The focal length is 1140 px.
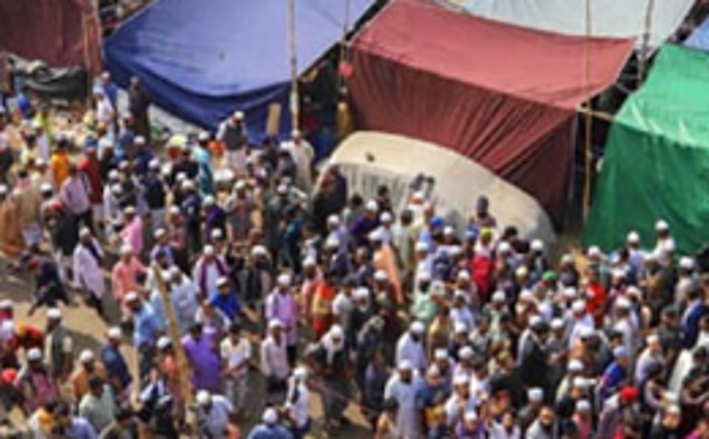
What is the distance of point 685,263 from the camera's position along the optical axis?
33.1 ft

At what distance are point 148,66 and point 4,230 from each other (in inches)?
119

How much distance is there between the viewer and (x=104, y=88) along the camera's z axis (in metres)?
13.9

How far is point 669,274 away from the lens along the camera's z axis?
10.3 metres

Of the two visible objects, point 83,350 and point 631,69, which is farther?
point 631,69

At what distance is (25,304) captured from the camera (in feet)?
38.2

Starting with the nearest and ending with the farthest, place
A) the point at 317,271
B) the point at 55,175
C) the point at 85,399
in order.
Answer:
the point at 85,399 → the point at 317,271 → the point at 55,175

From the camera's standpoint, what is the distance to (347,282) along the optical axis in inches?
397

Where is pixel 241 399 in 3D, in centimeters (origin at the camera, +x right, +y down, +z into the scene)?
(-94, 148, 971)

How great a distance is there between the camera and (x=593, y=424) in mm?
8419

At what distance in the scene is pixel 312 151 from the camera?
12754 millimetres

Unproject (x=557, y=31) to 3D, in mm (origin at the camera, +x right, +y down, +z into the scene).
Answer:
(2424, -2241, 13344)

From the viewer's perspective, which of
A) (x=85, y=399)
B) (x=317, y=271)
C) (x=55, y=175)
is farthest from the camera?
(x=55, y=175)

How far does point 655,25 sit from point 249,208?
211 inches

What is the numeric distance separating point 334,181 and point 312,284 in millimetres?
1734

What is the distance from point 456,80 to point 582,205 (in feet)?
6.62

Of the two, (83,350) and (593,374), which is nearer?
(593,374)

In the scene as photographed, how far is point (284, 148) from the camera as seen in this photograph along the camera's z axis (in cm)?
1241

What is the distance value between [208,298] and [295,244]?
1.47m

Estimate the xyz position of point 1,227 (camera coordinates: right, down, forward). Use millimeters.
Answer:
(-3598, 69, 11803)

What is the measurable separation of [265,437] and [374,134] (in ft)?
15.9

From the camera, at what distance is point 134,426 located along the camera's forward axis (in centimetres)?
813
